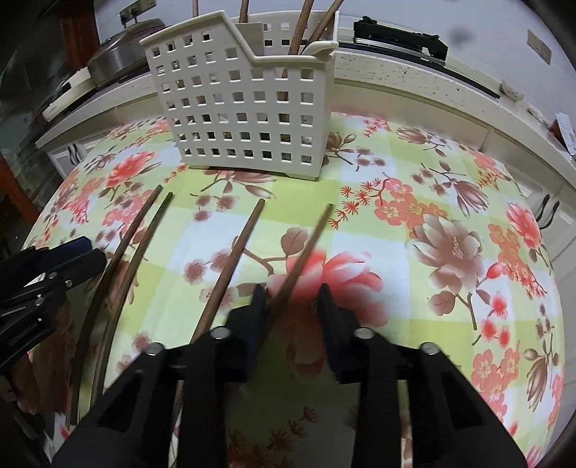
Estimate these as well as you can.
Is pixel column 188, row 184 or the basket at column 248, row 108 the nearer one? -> The basket at column 248, row 108 is the nearer one.
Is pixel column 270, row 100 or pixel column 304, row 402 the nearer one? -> Pixel column 304, row 402 is the nearer one.
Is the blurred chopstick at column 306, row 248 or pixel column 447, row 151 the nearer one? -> The blurred chopstick at column 306, row 248 is the nearer one.
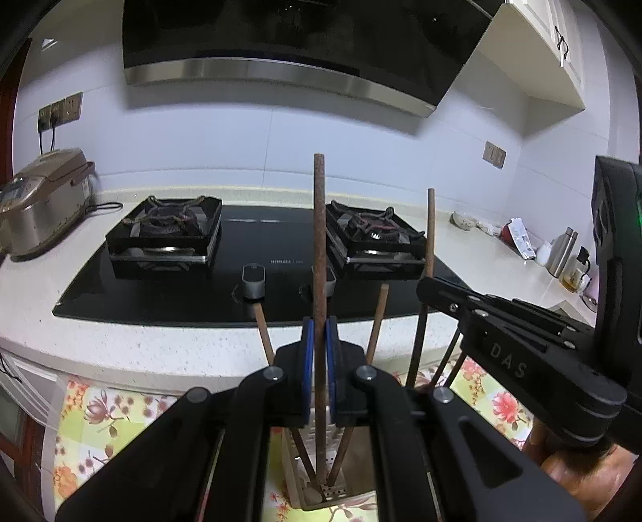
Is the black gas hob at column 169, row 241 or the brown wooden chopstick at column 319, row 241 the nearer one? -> The brown wooden chopstick is the nearer one.
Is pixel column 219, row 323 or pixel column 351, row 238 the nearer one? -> Pixel column 219, row 323 is the nearer one.
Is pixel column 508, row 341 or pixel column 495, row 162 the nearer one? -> Pixel column 508, row 341 is the nearer one.
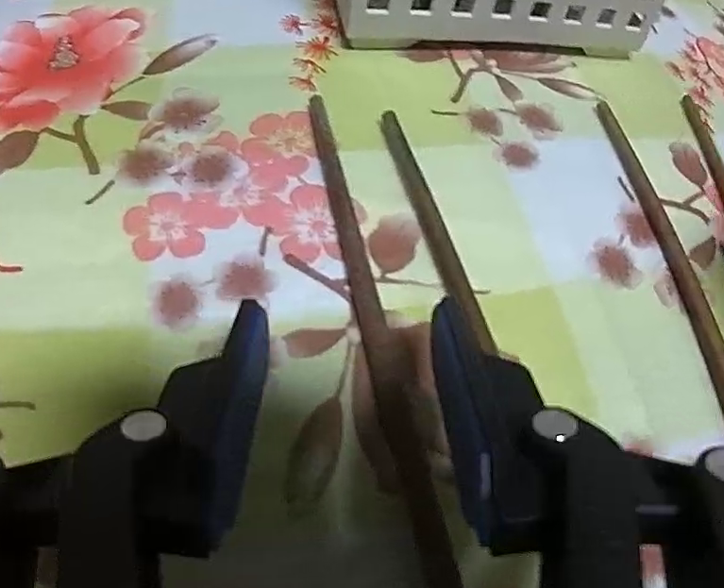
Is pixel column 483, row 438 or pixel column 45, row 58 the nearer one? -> Pixel column 483, row 438 is the nearer one.
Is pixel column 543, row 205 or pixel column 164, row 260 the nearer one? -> Pixel column 164, row 260 is the nearer one.
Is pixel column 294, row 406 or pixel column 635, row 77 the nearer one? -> Pixel column 294, row 406 is the nearer one.
